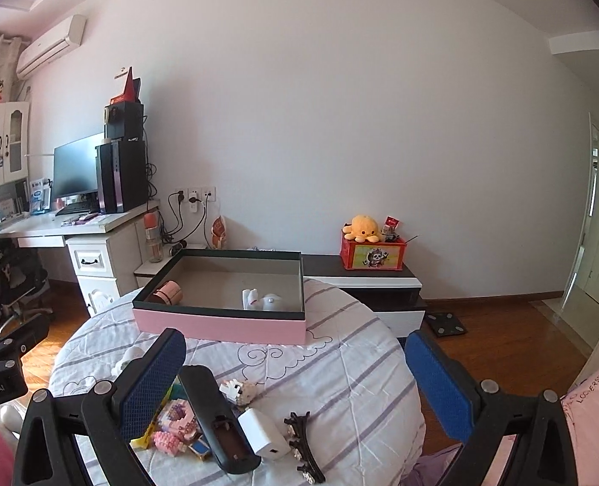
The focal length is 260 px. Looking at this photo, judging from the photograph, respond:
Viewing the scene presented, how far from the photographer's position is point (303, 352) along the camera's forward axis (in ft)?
1.184

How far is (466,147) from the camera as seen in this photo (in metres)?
1.366

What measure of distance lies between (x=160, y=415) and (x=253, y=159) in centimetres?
133.9

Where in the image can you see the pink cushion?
[588,386]

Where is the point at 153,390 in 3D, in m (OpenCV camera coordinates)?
(-0.051, 0.051, 0.070)

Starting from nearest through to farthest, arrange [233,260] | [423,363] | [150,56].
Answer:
[423,363] → [233,260] → [150,56]

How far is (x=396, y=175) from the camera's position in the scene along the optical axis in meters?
1.428

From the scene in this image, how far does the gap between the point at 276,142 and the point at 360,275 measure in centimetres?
83.2

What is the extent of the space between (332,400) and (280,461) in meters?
0.104

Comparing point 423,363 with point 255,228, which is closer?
point 423,363

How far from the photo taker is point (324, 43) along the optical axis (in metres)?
1.173

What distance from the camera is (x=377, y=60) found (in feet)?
3.959

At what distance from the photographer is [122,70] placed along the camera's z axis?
3.103ft

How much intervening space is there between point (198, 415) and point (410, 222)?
1.556 m

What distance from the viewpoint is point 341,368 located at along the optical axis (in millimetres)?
329

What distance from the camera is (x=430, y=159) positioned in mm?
1396

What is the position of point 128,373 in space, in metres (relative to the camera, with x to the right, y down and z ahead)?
(-0.057, 0.043, 0.066)

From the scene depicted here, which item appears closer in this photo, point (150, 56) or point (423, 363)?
point (423, 363)
